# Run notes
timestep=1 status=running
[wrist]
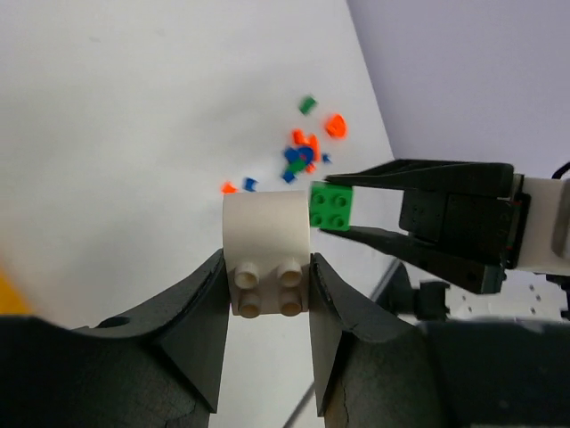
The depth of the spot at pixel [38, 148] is 31 centimeters.
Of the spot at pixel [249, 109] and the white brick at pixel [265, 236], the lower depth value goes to the white brick at pixel [265, 236].
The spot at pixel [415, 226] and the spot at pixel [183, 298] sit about 25 centimeters from each other.
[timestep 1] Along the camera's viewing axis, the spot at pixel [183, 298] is 9 centimeters out.
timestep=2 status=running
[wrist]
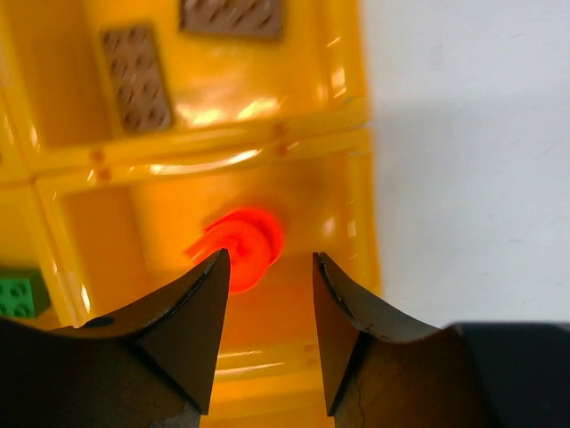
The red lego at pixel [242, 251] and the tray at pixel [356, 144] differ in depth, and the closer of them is the tray.
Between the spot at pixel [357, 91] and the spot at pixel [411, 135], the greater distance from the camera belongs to the spot at pixel [411, 135].
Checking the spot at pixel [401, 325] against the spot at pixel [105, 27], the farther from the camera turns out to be the spot at pixel [105, 27].
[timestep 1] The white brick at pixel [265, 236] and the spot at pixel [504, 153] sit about 83 centimeters from each other.
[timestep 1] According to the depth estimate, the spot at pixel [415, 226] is 30 centimeters from the camera.
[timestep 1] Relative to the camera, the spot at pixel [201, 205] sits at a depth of 43 centimeters.
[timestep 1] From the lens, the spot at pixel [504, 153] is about 77 centimeters away.
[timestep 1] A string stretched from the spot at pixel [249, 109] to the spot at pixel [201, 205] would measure 17 centimeters.
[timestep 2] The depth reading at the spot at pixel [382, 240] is 27 centimeters.
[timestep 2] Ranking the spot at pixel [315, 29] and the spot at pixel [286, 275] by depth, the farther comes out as the spot at pixel [286, 275].
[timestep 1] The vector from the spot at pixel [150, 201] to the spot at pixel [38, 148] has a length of 11 centimeters.
